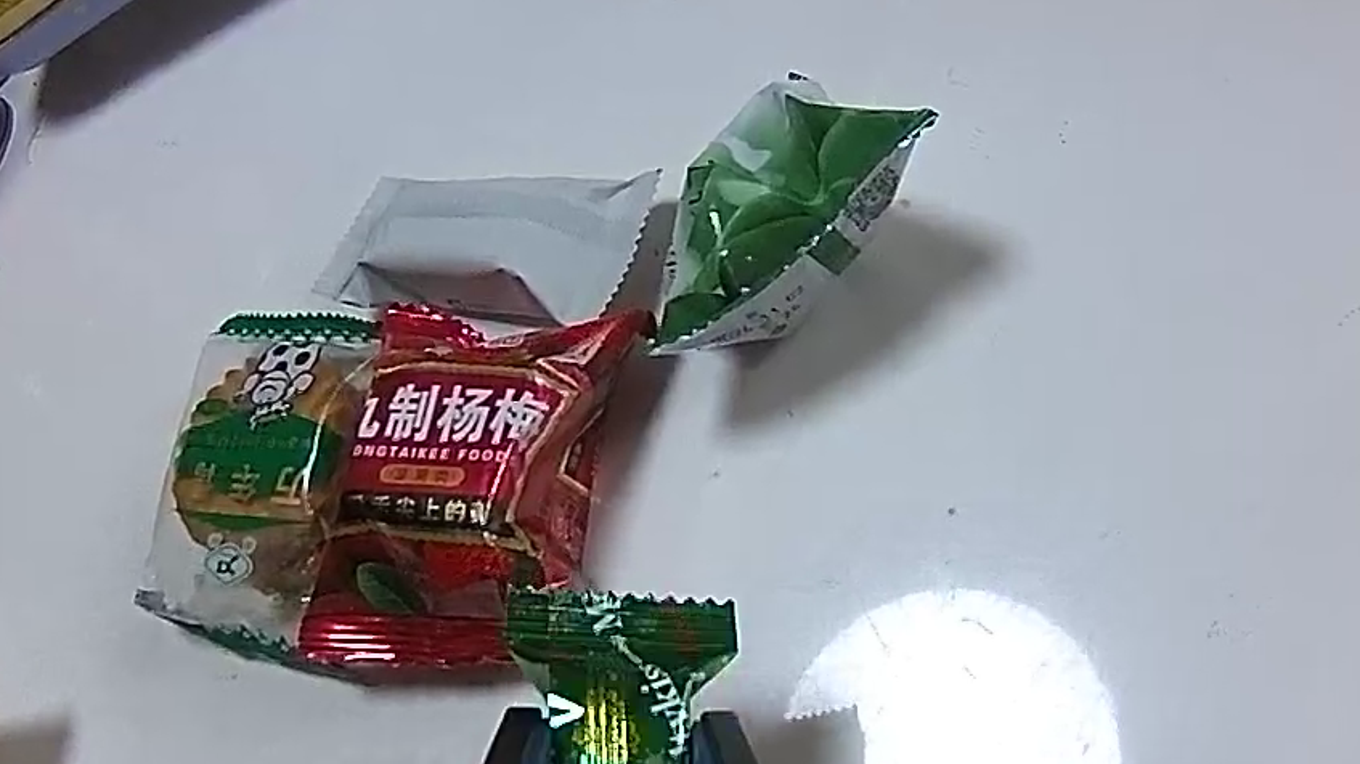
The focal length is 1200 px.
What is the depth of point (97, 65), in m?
0.413
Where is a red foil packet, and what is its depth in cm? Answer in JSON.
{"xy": [477, 435], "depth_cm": 21.5}
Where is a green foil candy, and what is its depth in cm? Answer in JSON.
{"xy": [618, 668], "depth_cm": 14.0}
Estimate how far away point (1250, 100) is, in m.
0.213
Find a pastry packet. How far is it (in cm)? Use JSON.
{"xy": [779, 204], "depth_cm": 21.3}
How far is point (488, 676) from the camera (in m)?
0.235
